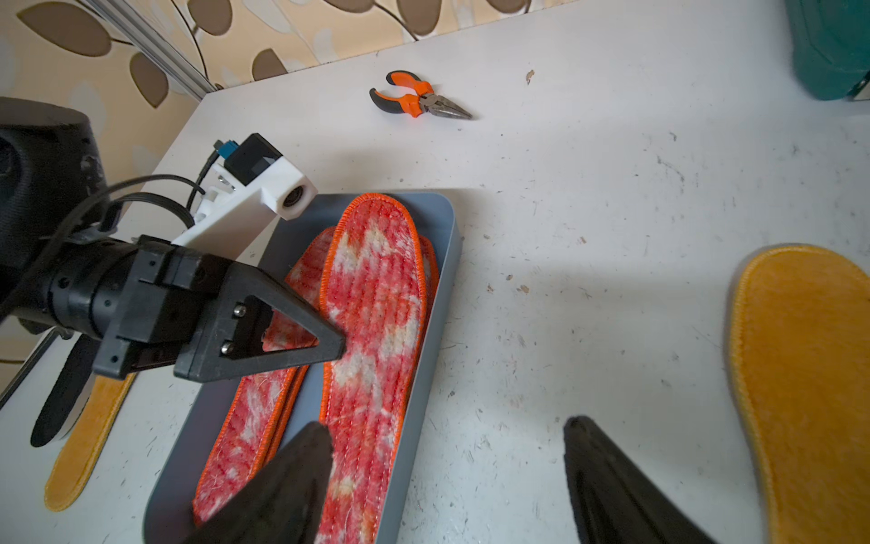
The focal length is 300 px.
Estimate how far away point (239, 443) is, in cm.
24.2
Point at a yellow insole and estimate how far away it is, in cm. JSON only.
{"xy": [802, 297], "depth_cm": 17.0}
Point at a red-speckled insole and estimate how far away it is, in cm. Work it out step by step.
Position in the image: (373, 288)
Edge pixels: (324, 368), (414, 369)
Apparent size = sqrt((414 - 324)^2 + (369 - 368)^2) = 90 px
Physical size: about 6.4 cm
Depth = focal length * physical size / apparent size = 300 * 6.4 / 90 = 21.3 cm
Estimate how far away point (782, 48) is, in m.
0.238
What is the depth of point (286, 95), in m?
0.502
